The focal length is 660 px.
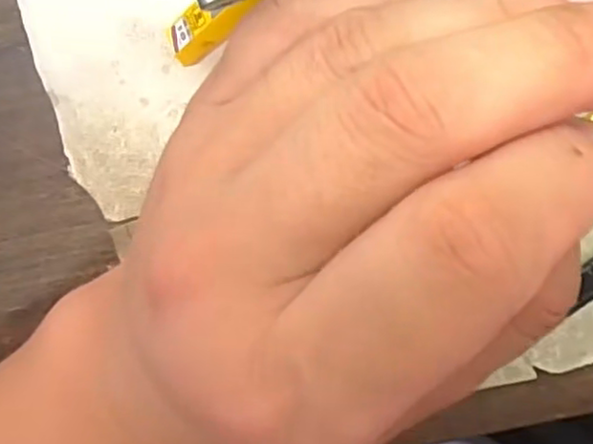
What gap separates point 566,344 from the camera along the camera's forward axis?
263mm

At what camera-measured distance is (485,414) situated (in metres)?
0.271

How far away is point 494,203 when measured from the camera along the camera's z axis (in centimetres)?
9.5

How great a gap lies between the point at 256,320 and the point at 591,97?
0.202 ft

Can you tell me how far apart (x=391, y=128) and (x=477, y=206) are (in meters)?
0.016

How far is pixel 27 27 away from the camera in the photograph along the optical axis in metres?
0.237

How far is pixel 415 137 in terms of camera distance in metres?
0.095

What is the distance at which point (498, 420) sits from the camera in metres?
0.272

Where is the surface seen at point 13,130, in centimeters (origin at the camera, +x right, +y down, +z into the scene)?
(-11.0, -3.7, 25.0)

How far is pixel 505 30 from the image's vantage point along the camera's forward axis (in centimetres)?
10.1

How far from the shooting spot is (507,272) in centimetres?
9.4

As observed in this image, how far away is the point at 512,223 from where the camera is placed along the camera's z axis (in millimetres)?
95

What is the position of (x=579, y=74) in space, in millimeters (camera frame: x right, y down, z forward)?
(42, -23, 100)

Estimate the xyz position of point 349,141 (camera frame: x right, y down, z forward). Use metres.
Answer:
(0.008, -0.013, 0.098)
